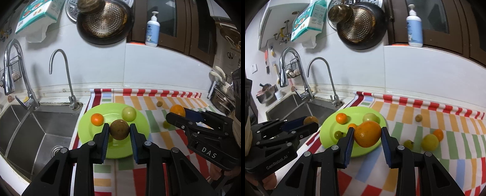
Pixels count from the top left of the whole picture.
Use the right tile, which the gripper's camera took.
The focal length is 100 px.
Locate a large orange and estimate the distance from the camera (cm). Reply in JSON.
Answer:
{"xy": [367, 135], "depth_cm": 10.1}

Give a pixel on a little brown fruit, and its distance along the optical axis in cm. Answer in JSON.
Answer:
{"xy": [419, 117], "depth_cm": 28.8}

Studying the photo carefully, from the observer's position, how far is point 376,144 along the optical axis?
0.225 metres

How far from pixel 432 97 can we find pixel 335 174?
1.385 ft

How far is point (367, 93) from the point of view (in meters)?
0.448

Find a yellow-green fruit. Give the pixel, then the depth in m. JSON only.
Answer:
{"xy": [430, 142], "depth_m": 0.179}

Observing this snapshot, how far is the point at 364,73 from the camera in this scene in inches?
17.04

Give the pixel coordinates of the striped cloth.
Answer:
(459,136)

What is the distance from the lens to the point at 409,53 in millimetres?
302

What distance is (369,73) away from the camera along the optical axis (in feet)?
1.383

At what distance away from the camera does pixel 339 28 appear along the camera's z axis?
1.044ft

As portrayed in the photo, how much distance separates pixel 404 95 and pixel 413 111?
0.079 m

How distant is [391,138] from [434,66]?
33.8cm

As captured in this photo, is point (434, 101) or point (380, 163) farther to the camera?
point (434, 101)

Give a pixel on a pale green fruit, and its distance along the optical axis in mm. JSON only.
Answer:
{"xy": [372, 117], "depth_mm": 284}

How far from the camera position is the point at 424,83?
328 mm

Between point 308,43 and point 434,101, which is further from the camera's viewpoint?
point 308,43

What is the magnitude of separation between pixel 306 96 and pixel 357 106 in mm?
380

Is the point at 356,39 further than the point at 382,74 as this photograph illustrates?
No

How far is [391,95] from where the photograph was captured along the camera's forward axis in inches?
15.74

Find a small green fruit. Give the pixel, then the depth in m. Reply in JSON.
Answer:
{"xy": [339, 134], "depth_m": 0.259}

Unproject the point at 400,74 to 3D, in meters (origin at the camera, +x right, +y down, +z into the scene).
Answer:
(0.141, -0.095, 0.361)

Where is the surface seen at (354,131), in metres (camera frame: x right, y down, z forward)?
(-0.014, 0.041, 0.113)
